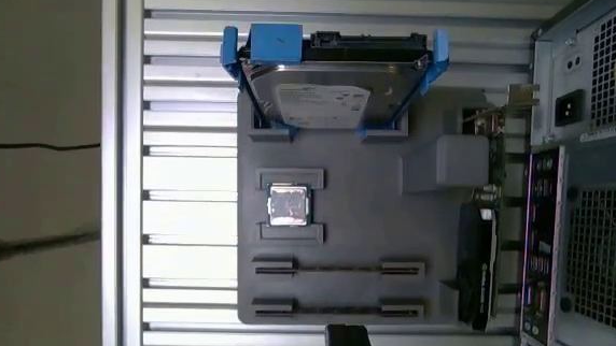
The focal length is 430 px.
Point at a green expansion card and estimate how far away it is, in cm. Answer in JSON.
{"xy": [477, 262], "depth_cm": 30.5}
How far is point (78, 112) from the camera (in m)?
1.155
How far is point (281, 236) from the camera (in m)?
0.362
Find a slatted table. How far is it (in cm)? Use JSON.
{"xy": [187, 68], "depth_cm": 37.1}
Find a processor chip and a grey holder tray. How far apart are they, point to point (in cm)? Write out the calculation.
Processor chip: pixel (289, 205), depth ~ 35.8 cm
Grey holder tray: pixel (348, 230), depth ~ 37.0 cm
Gap across the image ~ 5.5 cm
Depth gap = 37.0 - 35.8 = 1.2 cm
Distance = sqrt(gap across the image**2 + depth gap**2) = sqrt(5.5**2 + 1.2**2) = 5.6 cm
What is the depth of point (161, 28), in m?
0.369
